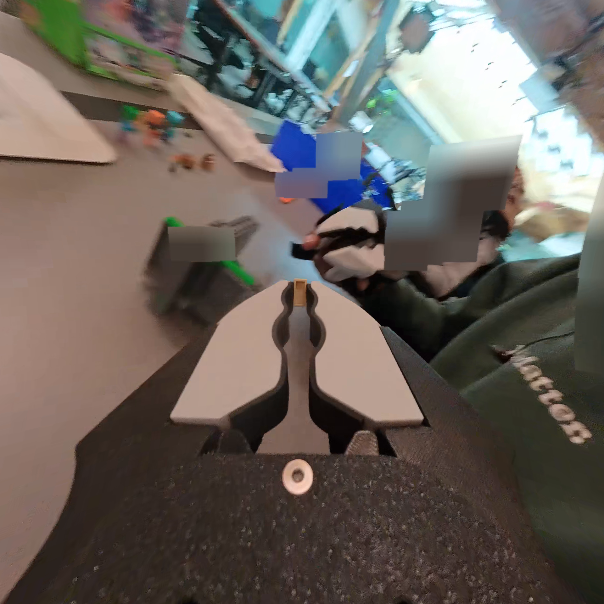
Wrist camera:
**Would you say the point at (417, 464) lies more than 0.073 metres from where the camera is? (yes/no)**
No

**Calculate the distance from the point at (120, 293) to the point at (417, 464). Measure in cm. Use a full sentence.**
A string stretched from the point at (120, 293) to the point at (417, 464) would measure 24.0 centimetres.

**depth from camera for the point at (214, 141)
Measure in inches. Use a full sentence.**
From where the picture was taken, the point at (214, 141) is about 20.3 inches away.

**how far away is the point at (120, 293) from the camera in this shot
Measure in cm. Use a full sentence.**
The estimated depth of the point at (120, 293) from the camera is 21.1 centimetres.

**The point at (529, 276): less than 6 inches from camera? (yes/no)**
No

